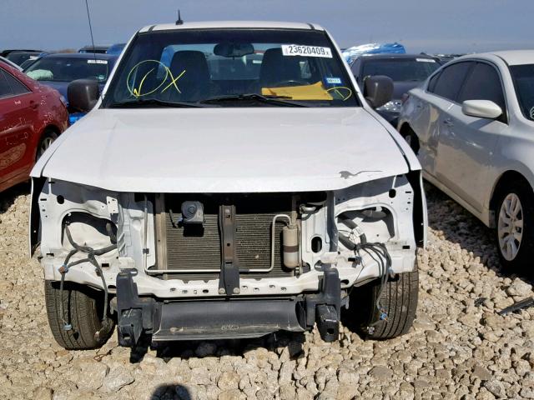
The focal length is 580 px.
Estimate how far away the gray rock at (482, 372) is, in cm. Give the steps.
Edge pixels: (473, 367), (490, 378)
Physical size ≈ 11.8 cm
Apparent size = √((490 − 473)² + (378 − 367)²) = 20 px
Distance from the camera = focal length × physical size / apparent size = 580 × 11.8 / 20 = 342.2 cm
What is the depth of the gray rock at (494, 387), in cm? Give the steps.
Edge pixels: (486, 381), (504, 397)
Physical size ≈ 13.3 cm
Apparent size = √((504 − 486)² + (397 − 381)²) = 24 px
Distance from the camera = focal length × physical size / apparent size = 580 × 13.3 / 24 = 321.4 cm
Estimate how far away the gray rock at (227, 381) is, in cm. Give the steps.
Edge pixels: (217, 380), (239, 380)
Physical size ≈ 12.7 cm
Apparent size = 239 − 217 = 22 px
Distance from the camera = focal length × physical size / apparent size = 580 × 12.7 / 22 = 334.8 cm
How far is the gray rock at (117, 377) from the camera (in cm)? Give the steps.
Edge pixels: (101, 389), (131, 373)
Physical size ≈ 19.8 cm
Apparent size = √((131 − 101)² + (389 − 373)²) = 34 px
Distance from the camera = focal length × physical size / apparent size = 580 × 19.8 / 34 = 337.8 cm
